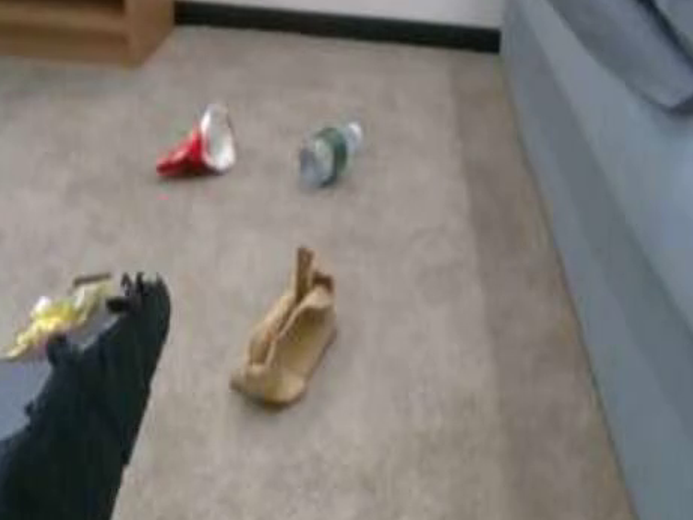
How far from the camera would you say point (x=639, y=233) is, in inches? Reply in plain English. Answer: The depth is 24.7 inches.
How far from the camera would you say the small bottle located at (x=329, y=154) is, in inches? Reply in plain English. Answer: The depth is 45.6 inches.
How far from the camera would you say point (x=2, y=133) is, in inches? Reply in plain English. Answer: The depth is 50.9 inches.
